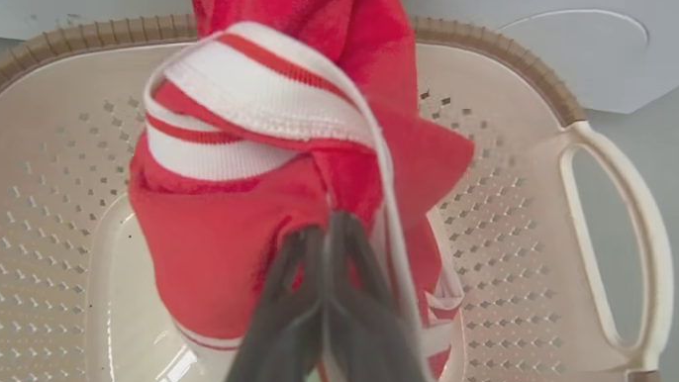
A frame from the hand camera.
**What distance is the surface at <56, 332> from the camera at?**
27.5 centimeters

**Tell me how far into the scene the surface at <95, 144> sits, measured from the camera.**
27.7 centimeters

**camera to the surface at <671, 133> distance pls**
44.2 centimeters

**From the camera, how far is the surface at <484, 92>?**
26.7 centimeters

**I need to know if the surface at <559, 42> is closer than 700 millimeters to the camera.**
yep

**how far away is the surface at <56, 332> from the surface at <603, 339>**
29.0 centimeters

